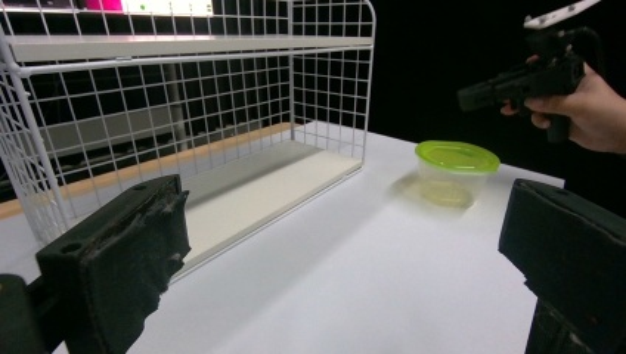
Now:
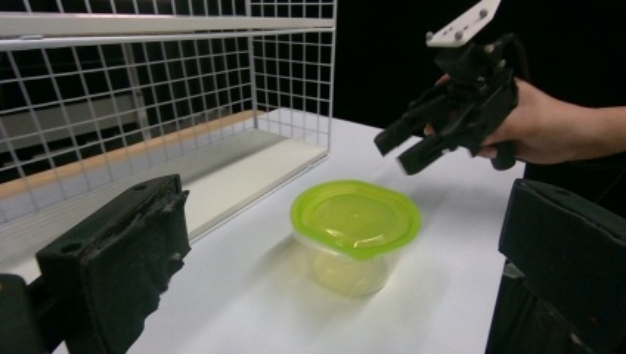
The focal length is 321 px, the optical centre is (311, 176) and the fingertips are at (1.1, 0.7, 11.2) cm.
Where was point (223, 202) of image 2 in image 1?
[256, 212]
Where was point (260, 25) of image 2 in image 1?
[301, 44]
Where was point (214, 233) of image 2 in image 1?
[247, 242]
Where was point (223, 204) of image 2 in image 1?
[256, 214]
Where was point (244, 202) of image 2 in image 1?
[277, 212]
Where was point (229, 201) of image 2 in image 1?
[262, 211]
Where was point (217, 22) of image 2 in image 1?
[262, 43]
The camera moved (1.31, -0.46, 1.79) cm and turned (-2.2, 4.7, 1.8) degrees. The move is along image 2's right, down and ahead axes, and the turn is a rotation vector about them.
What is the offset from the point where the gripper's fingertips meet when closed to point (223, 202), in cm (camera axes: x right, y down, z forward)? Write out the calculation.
Match in image 1: (256, 212)
Lens distortion: small
With the camera's turn undone = (256, 212) rotated by (2.2, -4.7, -1.8) degrees = (230, 202)
Shift in x = 230 − 223 = 7 px, too small to triangulate
Depth by eye ≈ 35.7 cm
Right of the camera = (x − centre x) × depth ÷ focal length = (223 − 311) × 35.7 ÷ 321 = -9.8 cm
Down from the camera = (y − centre y) × depth ÷ focal length = (202 − 176) × 35.7 ÷ 321 = 2.9 cm
From the fingertips = (right, down, depth) − fingertips = (-9.8, 2.9, 35.7) − (1.1, 0.7, 11.2) = (-10.9, 2.2, 24.5) cm
Between the fingers? no
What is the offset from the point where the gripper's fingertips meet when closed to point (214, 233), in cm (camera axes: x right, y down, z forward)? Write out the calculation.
Match in image 1: (247, 242)
Lens distortion: small
With the camera's turn undone = (247, 242) rotated by (2.2, -4.7, -1.8) degrees = (222, 233)
Shift in x = 222 − 214 = 8 px, too small to triangulate
Depth by eye ≈ 33.0 cm
Right of the camera = (x − centre x) × depth ÷ focal length = (214 − 311) × 33.0 ÷ 321 = -10.0 cm
Down from the camera = (y − centre y) × depth ÷ focal length = (233 − 176) × 33.0 ÷ 321 = 5.9 cm
From the fingertips = (right, down, depth) − fingertips = (-10.0, 5.9, 33.0) − (1.1, 0.7, 11.2) = (-11.1, 5.2, 21.8) cm
Between the fingers? no
